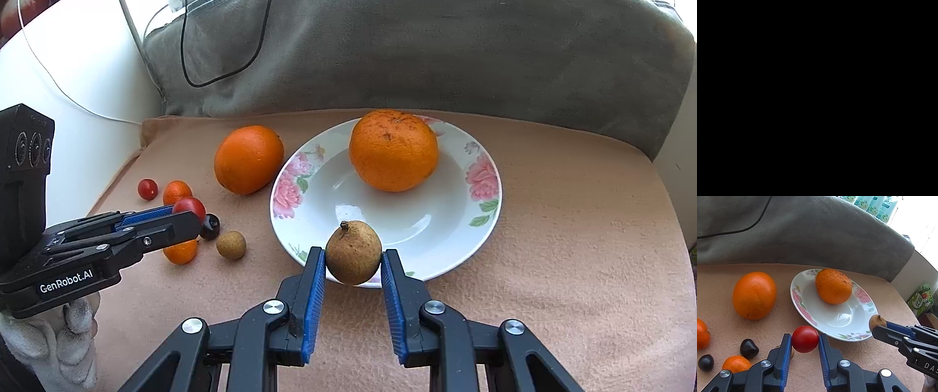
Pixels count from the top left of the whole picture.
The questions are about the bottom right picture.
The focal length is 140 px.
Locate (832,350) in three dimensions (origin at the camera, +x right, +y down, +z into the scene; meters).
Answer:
(0.012, 0.041, 0.094)

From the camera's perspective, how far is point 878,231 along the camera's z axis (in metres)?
0.311

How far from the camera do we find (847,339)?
0.185 metres

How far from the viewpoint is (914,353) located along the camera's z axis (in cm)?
10.3

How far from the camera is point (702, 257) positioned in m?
0.192

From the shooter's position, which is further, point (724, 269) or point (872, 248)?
point (872, 248)

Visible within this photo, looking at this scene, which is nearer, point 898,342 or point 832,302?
point 898,342

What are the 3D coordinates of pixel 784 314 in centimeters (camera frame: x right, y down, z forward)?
(-5.4, 3.3, 21.6)

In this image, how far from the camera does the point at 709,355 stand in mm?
112

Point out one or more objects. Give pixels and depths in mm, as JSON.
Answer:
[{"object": "plate", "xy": [807, 308], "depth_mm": 226}]

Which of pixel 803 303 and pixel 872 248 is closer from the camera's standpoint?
pixel 803 303

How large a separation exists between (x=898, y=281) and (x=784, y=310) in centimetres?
55.4

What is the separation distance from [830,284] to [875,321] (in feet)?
0.329

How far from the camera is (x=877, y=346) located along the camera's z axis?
234 mm

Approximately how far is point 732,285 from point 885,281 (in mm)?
488

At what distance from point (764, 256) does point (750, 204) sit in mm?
110

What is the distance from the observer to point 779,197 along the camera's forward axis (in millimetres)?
193

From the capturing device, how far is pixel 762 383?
5.7cm
